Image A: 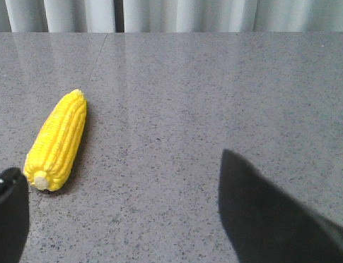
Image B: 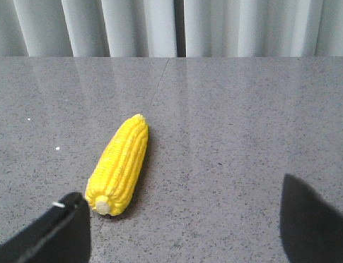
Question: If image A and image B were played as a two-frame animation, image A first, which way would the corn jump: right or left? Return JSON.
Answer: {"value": "right"}

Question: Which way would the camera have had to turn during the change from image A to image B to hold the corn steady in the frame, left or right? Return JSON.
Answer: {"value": "right"}

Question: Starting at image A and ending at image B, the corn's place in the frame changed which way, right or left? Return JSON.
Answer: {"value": "right"}

